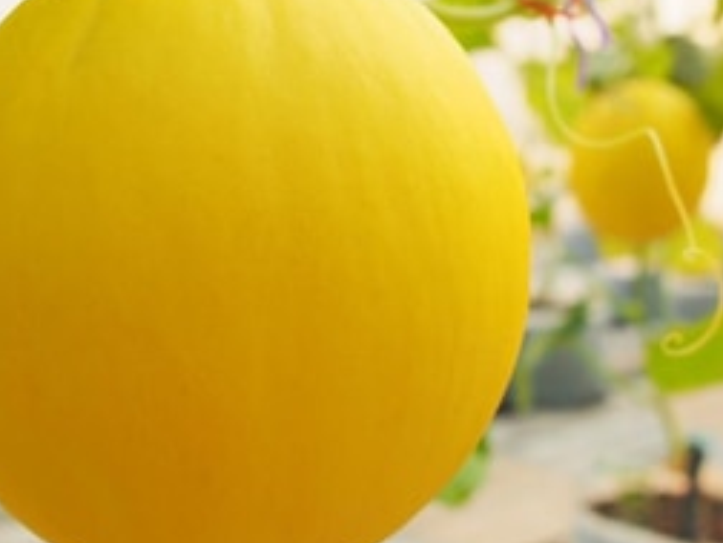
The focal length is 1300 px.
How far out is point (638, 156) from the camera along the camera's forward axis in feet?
2.15

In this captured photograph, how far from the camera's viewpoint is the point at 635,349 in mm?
2478

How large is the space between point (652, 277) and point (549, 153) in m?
0.18

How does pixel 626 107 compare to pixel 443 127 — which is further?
pixel 626 107

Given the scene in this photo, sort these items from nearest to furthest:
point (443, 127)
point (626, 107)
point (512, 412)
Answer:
point (443, 127), point (626, 107), point (512, 412)

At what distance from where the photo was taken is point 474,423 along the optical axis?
22 cm

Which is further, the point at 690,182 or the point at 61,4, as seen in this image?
the point at 690,182

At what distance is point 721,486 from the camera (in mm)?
1156

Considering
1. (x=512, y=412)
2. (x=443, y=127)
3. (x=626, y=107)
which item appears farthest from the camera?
(x=512, y=412)

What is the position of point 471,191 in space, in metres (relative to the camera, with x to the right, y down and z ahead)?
(0.02, -0.01, 0.20)

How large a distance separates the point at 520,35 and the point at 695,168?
0.82m

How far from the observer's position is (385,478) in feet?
0.68

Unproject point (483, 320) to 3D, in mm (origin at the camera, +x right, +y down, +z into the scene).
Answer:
(19, 8, 206)

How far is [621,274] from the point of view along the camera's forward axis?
3.50 meters

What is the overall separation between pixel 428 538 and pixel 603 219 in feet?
2.38

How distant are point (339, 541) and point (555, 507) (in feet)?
4.32

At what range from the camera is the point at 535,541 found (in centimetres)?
137

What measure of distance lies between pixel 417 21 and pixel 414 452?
7 centimetres

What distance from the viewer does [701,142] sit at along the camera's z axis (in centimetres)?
68

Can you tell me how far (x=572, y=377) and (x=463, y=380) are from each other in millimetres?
1813

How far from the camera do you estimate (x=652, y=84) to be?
0.67m

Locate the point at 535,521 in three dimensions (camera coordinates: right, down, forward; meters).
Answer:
(0.19, 0.27, 1.43)
